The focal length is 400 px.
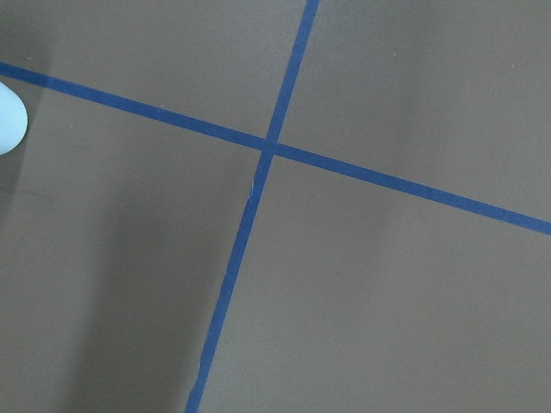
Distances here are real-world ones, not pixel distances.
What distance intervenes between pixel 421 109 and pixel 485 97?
58mm

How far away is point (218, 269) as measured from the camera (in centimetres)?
32.7

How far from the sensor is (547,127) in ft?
1.123

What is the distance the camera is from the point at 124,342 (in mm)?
322

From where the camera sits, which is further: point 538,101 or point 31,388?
point 538,101

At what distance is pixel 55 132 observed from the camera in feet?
1.065

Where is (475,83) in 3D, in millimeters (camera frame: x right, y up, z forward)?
(172, 104, 341)

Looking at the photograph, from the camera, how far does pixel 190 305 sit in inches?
12.79

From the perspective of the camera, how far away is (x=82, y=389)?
12.56 inches

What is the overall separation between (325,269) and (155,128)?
18.3cm

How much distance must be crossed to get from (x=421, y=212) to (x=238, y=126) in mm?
170

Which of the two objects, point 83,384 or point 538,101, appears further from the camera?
point 538,101

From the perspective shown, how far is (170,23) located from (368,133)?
190 mm

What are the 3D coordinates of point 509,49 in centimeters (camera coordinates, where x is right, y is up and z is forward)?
(20.3, 13.5, 34.3)

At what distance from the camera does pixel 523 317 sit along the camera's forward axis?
0.336 metres

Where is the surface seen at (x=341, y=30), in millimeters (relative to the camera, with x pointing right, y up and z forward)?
(56, 149, 337)

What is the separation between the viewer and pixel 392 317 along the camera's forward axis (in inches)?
13.06

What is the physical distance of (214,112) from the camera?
1.084ft

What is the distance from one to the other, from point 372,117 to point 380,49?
2.32 inches

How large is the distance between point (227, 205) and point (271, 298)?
0.085 meters
